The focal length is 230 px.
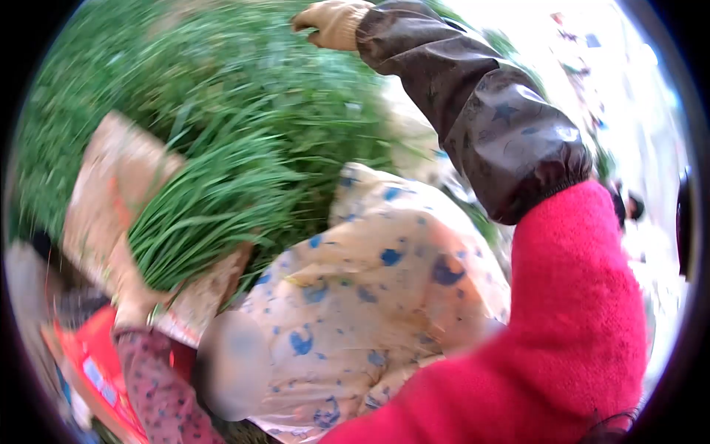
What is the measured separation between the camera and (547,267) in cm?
9.4

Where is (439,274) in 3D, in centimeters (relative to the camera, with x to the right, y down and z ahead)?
(12.0, 6.6, 27.8)

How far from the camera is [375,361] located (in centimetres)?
35.8

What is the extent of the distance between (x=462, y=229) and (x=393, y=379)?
23.8 centimetres

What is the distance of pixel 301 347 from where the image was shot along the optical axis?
31.7 cm

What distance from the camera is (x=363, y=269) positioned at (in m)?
0.371

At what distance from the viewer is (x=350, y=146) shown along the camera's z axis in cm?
51.0

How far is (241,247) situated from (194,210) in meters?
0.114

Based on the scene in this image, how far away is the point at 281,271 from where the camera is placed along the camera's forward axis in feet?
1.406

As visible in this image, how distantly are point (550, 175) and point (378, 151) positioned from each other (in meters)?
0.486

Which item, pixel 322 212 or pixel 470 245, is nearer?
pixel 470 245

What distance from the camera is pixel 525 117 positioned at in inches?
4.35

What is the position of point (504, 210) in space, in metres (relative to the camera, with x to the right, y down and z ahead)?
(0.116, -0.010, 0.140)

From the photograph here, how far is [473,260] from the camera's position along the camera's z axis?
0.271 metres

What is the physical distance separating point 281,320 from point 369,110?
1.608 feet

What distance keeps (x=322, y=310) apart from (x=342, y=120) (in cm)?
39.8

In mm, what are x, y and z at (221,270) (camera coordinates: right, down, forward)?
(-222, 81, 347)

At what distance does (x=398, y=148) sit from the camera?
0.572 m

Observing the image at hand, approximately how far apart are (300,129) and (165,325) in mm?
494
